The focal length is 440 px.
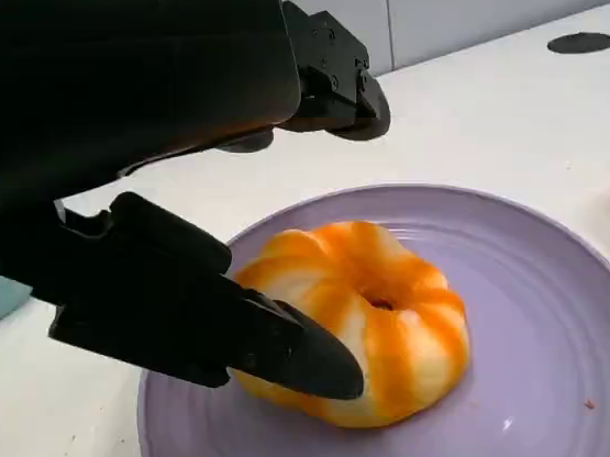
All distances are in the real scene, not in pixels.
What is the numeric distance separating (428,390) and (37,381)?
0.621 ft

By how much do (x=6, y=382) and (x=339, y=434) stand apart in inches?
7.00

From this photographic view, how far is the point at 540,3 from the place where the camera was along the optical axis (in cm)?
38.0

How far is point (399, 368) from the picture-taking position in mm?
137

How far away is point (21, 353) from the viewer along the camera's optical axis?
234 mm

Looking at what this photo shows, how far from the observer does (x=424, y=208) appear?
0.212 meters

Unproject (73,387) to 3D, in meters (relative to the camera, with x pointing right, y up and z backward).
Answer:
(-0.110, -0.076, -0.205)

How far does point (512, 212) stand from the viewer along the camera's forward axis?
0.187 metres

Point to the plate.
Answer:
(565, 290)

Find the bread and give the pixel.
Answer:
[362,315]

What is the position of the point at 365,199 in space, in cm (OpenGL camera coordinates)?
(3.1, 1.5, -22.4)

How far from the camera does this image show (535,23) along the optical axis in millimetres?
393

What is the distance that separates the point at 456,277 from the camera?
187 millimetres

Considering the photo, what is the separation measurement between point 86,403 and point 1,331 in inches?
3.99

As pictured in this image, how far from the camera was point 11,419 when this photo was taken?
19.9 cm

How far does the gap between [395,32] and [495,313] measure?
0.297 meters
